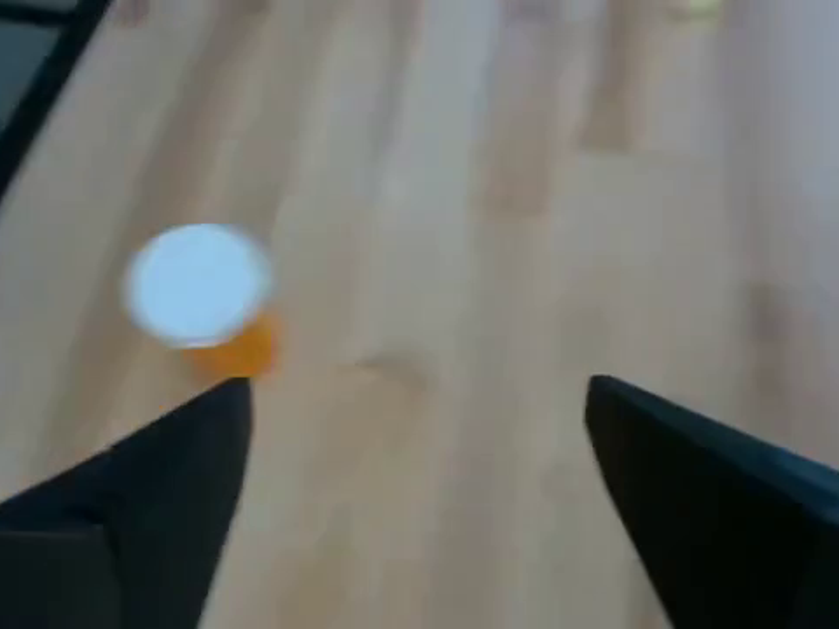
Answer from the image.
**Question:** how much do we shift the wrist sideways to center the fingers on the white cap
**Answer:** I'd say 7.5 cm left.

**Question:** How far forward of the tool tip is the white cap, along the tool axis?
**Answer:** Still 9.7 cm.

